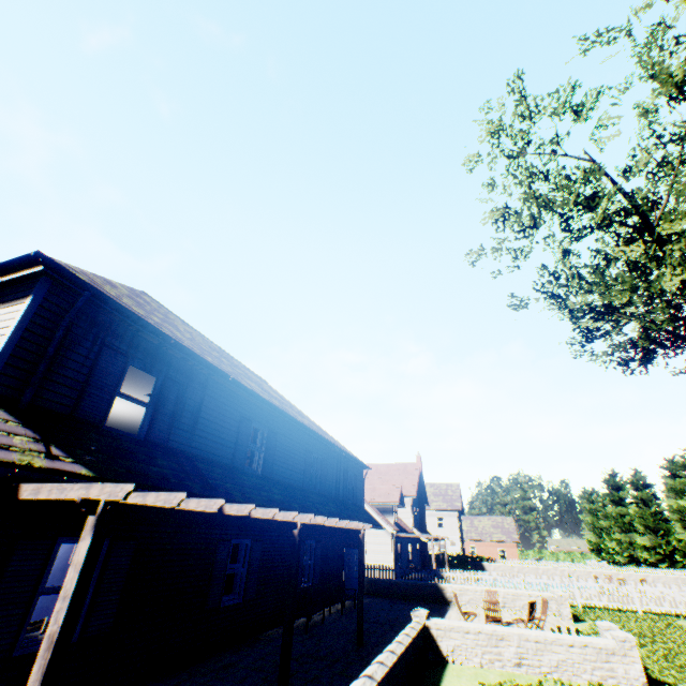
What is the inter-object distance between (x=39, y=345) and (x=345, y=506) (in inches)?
604

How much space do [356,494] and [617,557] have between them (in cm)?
5144

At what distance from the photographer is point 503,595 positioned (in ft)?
56.4

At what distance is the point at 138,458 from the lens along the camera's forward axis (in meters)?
6.97

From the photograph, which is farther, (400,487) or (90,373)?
(400,487)

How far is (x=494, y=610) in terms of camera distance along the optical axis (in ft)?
38.2

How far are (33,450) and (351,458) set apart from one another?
54.1ft

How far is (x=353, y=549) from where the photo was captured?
1833 cm

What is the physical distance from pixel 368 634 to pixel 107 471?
34.5 feet

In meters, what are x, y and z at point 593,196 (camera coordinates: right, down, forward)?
(10.38, -6.07, 14.23)

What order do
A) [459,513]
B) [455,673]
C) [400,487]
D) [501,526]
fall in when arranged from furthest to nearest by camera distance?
1. [501,526]
2. [459,513]
3. [400,487]
4. [455,673]

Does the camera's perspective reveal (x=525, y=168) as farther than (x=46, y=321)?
Yes

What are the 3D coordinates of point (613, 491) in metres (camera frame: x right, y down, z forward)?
(40.78, 22.37, 51.69)

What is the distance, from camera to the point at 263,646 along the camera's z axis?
9586mm

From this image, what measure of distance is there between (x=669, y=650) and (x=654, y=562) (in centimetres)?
4314

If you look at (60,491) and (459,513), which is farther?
(459,513)

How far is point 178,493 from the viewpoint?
4434mm

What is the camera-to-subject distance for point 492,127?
17.0m

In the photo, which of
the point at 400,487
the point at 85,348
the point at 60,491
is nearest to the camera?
the point at 60,491

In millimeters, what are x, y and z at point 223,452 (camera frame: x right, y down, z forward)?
(-3571, 3283, 10250)

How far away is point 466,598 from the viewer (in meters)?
17.6

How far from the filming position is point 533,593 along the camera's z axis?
16.8m

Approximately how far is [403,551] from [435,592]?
13.4 m
